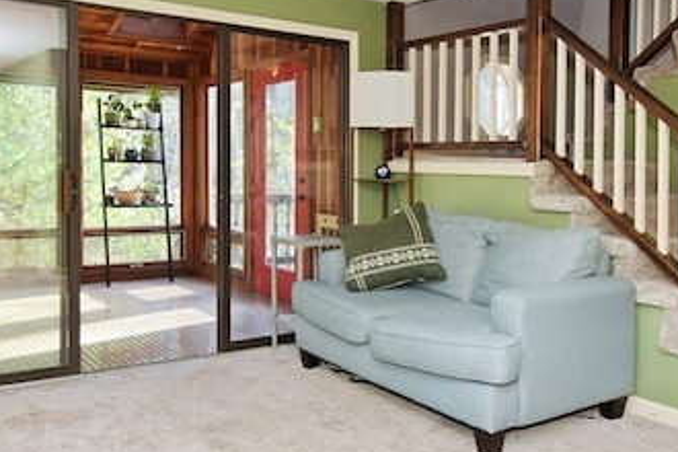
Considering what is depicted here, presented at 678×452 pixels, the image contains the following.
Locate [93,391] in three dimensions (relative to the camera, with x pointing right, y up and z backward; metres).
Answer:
(-1.28, -0.86, -3.81)

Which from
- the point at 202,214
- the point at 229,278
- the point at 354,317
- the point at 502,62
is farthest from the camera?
the point at 202,214

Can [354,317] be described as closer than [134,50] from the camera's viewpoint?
Yes

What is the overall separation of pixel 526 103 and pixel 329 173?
4.99ft

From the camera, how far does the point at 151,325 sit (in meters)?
5.39

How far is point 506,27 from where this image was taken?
463cm

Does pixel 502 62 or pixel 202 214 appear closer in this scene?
pixel 502 62

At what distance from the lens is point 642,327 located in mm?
3610

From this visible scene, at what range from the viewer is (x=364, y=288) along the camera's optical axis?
410 cm

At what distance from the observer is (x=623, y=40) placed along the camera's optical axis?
500 centimetres

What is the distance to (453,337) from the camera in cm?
319

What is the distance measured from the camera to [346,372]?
4219 mm

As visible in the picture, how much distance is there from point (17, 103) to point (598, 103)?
308 centimetres

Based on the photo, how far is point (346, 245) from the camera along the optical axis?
422 cm

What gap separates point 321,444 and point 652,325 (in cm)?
168

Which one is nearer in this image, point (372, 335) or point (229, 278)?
point (372, 335)

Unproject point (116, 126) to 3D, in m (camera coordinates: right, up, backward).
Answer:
(-2.34, 1.04, -7.59)

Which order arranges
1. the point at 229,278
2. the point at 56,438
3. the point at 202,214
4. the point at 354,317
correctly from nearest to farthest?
the point at 56,438
the point at 354,317
the point at 229,278
the point at 202,214

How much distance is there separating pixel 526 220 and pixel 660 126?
97cm

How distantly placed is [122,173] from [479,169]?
4414 mm

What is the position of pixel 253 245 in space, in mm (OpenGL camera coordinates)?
(-648, -145, -5536)

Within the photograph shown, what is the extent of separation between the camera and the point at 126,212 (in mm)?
7721

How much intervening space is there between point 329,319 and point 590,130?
8.71 feet
